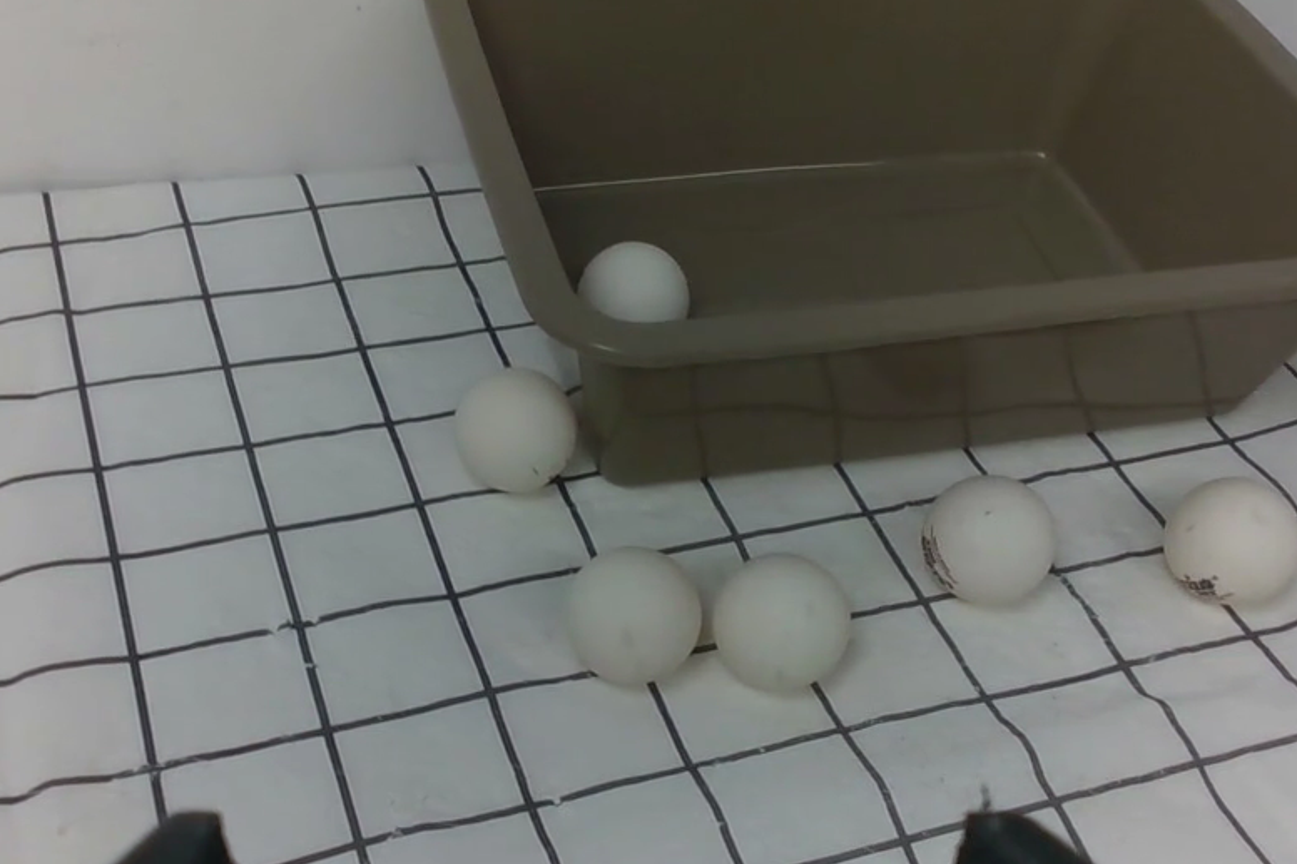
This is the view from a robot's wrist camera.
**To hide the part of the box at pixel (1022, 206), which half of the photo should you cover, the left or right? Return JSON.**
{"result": "right"}

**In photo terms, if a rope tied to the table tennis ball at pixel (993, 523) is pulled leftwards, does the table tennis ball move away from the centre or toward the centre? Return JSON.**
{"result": "toward the centre"}

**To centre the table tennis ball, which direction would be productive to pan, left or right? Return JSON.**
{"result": "right"}

